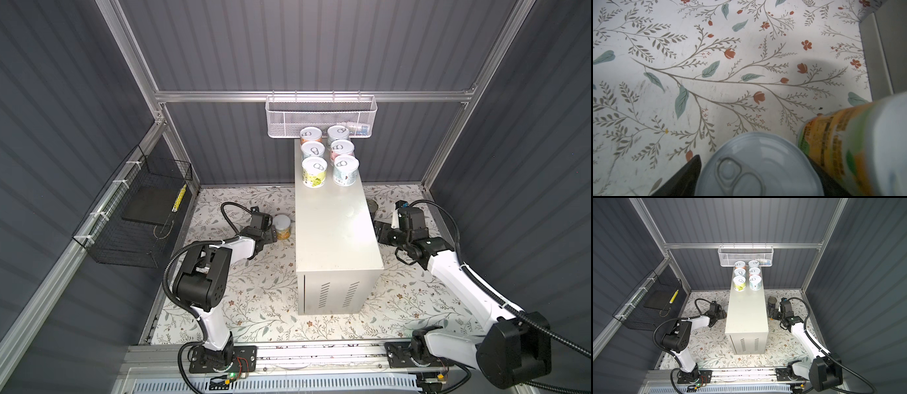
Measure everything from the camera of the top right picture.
For the small silvery-lidded can at <759, 171> and the spot at pixel <624, 110>, whose distance to the camera is larger? Return JSON.
=> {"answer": "spot at pixel <624, 110>"}
Say the depth of the spot at pixel <791, 20>. [centimetres] Return JSON.
=> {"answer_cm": 18.1}
checking depth order, the spot at pixel <769, 23> or the spot at pixel <640, 164> nearer the camera? Return JSON.
=> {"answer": "spot at pixel <640, 164>"}
Judge whether the spot at pixel <726, 38> lies more than 30 cm away from the camera. Return JSON.
=> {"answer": false}
Not the pixel distance, the real one: how far is the spot at pixel <791, 20> from the small silvery-lidded can at <759, 171>? [centimetres] Return JSON.
=> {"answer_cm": 20.7}
Q: distance between the spot at pixel <688, 97> and the spot at pixel <640, 164>? [centimetres] Return JSON.
=> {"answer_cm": 8.3}
